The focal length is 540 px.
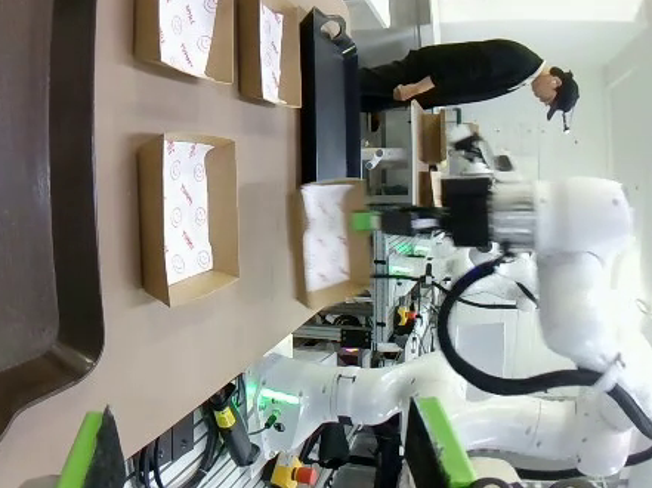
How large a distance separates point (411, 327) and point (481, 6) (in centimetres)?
227.4

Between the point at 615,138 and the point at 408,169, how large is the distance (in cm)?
242.5

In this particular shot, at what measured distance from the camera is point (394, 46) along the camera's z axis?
11.526ft

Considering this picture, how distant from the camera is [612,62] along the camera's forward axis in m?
3.53

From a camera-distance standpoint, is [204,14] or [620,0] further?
[620,0]

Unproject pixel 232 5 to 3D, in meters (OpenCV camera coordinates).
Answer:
(-0.096, -0.255, 0.527)

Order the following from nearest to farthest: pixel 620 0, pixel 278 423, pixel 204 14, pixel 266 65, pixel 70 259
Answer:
1. pixel 70 259
2. pixel 204 14
3. pixel 266 65
4. pixel 278 423
5. pixel 620 0

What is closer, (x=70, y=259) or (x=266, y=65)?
(x=70, y=259)

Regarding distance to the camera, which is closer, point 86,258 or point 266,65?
point 86,258

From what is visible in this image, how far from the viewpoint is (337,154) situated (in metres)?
0.96

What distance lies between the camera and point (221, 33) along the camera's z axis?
1.692ft

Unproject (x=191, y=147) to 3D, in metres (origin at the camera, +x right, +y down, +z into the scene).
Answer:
(-0.128, -0.093, 0.494)

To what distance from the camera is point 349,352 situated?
255.2cm

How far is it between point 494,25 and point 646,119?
1251 mm

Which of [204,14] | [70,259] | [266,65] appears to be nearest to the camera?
[70,259]

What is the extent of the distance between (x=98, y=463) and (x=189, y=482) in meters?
0.75

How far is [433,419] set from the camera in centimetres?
12.5

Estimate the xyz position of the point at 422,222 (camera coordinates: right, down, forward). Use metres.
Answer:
(0.115, -0.025, 0.631)

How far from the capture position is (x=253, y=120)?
0.63m

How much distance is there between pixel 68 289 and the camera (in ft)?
1.09

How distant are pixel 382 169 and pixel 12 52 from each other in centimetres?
227.7

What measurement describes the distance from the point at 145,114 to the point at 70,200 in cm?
13.1

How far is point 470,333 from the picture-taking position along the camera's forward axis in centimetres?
267.3
